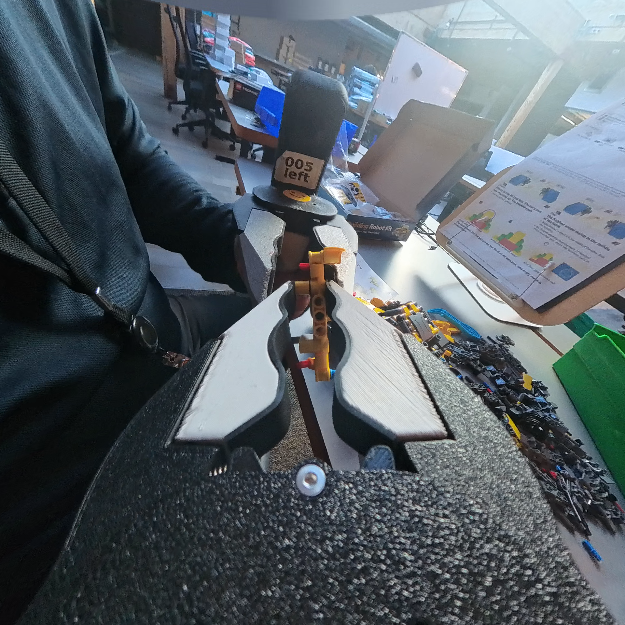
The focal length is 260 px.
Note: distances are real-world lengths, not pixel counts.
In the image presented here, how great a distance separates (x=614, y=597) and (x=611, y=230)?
1.688 ft

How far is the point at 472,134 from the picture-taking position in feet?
2.021

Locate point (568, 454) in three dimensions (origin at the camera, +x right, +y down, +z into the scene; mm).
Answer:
(324, 179, 331)

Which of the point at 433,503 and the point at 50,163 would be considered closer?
the point at 433,503

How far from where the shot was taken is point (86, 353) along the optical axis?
17.1 cm

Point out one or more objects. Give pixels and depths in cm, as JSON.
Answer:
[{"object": "green bin", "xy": [595, 372], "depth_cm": 41.6}, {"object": "stand", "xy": [541, 230], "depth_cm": 51.9}, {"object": "cardboard box", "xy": [423, 152], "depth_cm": 74.3}]

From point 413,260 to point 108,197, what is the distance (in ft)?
2.048

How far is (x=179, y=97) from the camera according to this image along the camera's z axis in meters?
4.132

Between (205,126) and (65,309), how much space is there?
12.862 feet

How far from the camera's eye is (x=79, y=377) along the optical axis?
0.541 ft

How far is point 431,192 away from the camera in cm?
64.2

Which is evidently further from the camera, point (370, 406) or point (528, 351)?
point (528, 351)

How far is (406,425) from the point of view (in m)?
0.066

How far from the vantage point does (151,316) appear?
26.1cm

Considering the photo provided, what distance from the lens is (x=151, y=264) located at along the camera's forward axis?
4.423 ft

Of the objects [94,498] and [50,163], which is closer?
[94,498]

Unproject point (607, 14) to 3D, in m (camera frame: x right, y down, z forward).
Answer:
(4.620, -4.671, 4.110)

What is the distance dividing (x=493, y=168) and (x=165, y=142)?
418.1cm
